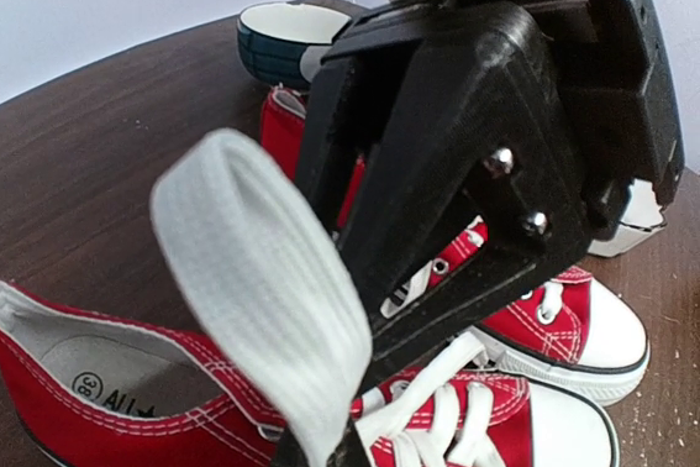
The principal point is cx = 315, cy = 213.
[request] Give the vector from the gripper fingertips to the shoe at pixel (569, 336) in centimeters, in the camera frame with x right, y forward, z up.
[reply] (11.4, 6.6, -0.3)
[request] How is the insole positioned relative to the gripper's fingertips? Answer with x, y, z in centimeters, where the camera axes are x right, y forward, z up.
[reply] (-8.1, 5.1, -1.1)
